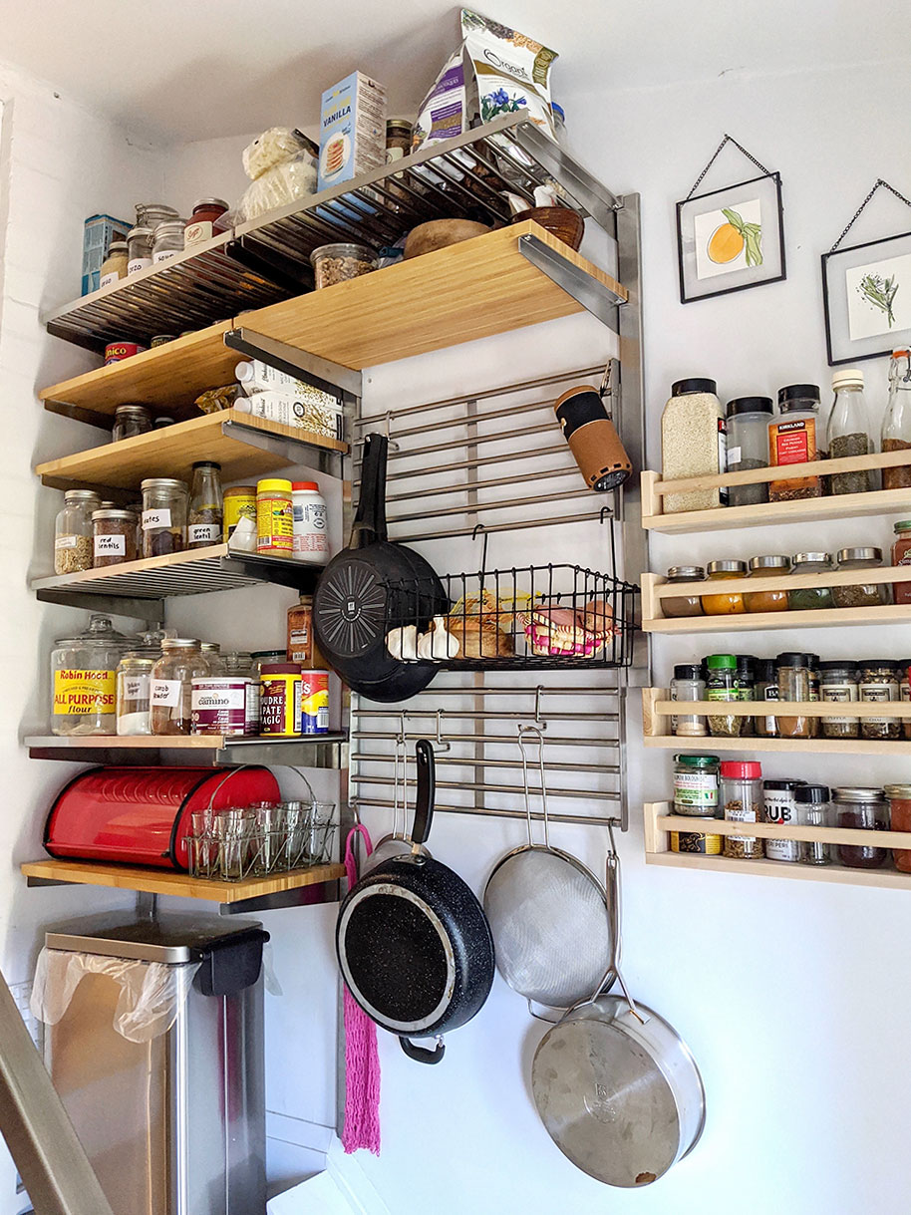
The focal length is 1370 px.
proximity winner the hanging pan @ 617,1081 vs the pink fringed scarf @ 361,1048: The hanging pan.
the plastic spice container @ 694,443 depth estimate: 1.81 meters.
true width of the black frying pan @ 416,938: 0.23 meters.
true length of the pink fringed scarf @ 361,1048: 0.51 meters.
the mesh strainer @ 547,913 long side: 0.40 meters.
width of the hanging pan @ 617,1081: 0.22 meters.
